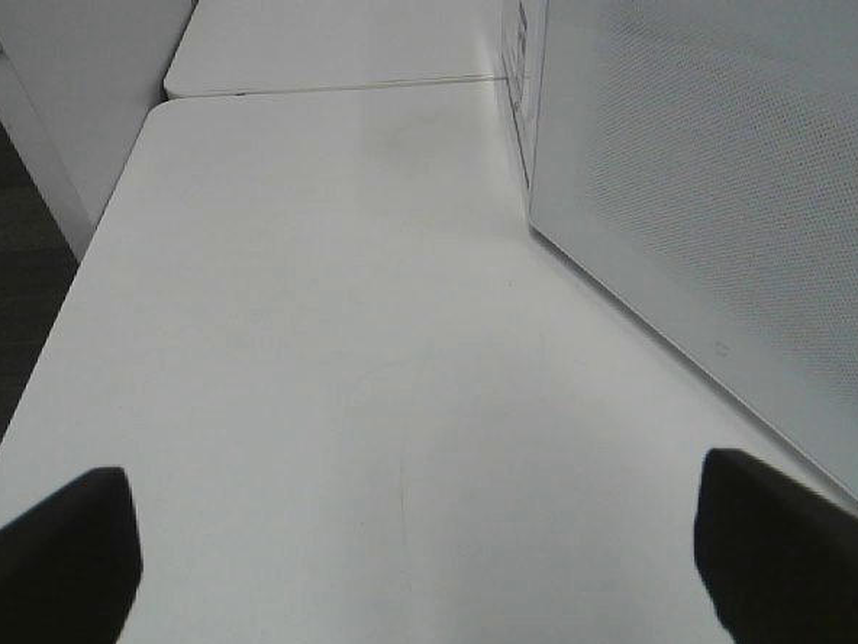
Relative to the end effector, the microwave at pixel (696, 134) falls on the right.
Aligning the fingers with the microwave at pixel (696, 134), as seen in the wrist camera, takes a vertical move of 1.1 in up.
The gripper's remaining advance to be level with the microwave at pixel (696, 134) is 10.9 in.
